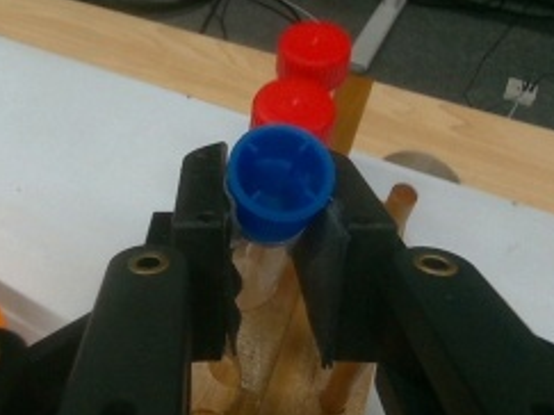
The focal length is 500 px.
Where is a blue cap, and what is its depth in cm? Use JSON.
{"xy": [279, 163], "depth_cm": 9.1}
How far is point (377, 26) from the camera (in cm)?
146.4
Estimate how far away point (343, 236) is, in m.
0.074
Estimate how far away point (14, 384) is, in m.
0.052
